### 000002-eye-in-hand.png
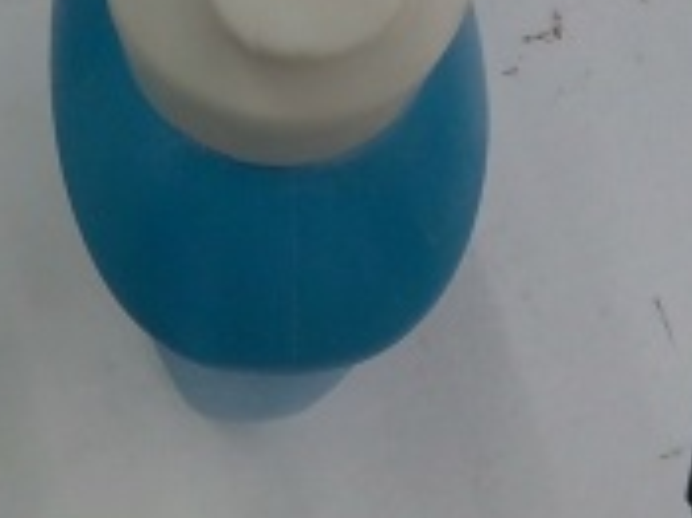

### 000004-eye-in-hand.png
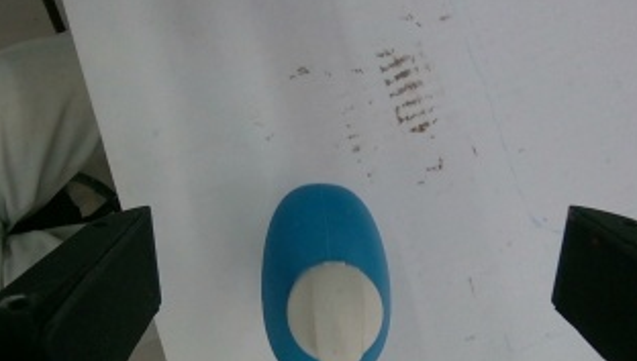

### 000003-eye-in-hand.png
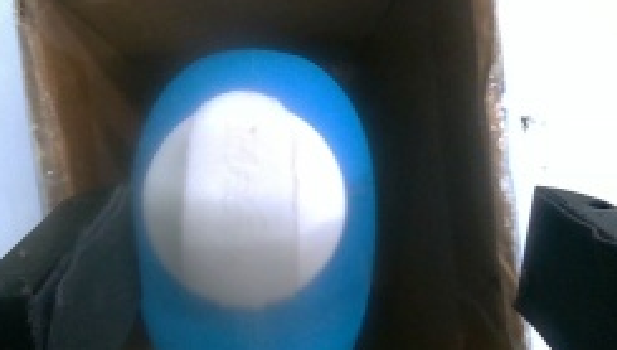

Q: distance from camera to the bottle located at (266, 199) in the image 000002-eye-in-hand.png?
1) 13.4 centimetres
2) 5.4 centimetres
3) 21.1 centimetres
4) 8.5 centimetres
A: 4
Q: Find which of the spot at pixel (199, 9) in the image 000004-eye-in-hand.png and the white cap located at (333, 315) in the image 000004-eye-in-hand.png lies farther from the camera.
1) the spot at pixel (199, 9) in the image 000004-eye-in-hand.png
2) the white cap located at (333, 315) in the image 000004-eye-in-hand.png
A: 1
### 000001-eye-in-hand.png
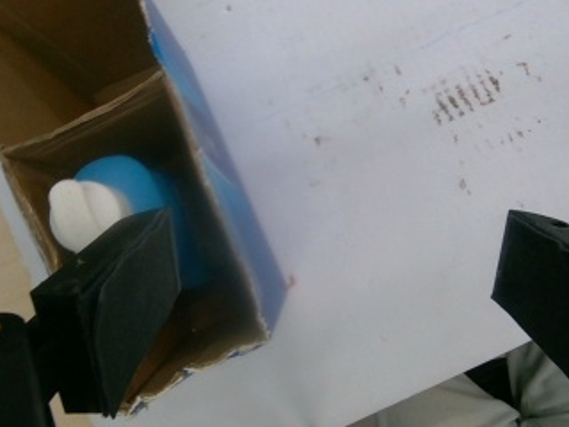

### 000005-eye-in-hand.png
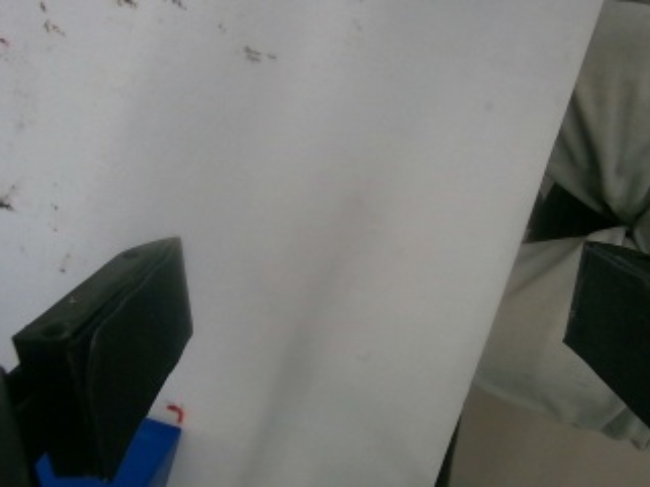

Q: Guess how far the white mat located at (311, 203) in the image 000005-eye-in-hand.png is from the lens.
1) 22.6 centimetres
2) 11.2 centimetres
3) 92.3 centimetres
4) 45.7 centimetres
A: 1
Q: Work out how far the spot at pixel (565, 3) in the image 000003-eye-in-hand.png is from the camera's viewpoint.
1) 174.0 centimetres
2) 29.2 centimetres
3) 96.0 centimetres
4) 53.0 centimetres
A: 2
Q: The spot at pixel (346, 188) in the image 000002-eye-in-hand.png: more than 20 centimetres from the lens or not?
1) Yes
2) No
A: 2
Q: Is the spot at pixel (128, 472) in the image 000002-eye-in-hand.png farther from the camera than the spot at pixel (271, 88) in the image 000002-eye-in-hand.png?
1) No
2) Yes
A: 2
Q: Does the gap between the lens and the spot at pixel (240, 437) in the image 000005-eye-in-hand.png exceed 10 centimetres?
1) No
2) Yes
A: 2
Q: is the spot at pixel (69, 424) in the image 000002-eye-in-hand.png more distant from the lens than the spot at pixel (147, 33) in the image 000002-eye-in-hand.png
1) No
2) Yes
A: 2
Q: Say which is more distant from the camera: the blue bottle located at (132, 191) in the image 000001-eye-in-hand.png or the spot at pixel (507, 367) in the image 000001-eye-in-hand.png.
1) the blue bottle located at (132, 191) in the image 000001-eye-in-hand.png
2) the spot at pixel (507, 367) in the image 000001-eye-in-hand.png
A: 2
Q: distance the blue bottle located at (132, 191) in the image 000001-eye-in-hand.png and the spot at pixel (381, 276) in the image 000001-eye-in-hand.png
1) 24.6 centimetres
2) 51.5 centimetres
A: 1
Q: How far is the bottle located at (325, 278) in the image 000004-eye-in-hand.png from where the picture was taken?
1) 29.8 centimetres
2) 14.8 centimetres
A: 2
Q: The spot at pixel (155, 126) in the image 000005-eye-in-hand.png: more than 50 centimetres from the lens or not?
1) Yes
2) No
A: 2
